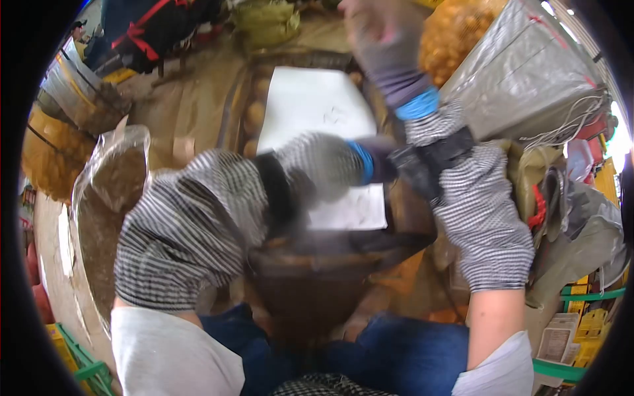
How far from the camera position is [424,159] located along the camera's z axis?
199 mm

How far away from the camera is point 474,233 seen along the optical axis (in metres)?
0.179

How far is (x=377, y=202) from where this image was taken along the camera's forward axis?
43.3 cm

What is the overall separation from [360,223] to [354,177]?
0.232 meters

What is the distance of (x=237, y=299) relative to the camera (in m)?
0.494

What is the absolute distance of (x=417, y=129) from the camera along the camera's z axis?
192 mm

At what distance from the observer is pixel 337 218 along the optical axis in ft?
1.362

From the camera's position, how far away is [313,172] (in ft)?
0.586

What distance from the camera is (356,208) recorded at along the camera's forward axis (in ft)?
1.401

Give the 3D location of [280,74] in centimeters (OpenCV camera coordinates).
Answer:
(-13.4, -34.5, 48.1)

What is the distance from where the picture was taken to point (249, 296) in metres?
0.493

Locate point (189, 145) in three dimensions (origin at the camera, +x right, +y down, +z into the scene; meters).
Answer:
(-0.326, -0.123, 0.383)

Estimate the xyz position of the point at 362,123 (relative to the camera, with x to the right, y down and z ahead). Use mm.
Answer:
(88, -192, 499)
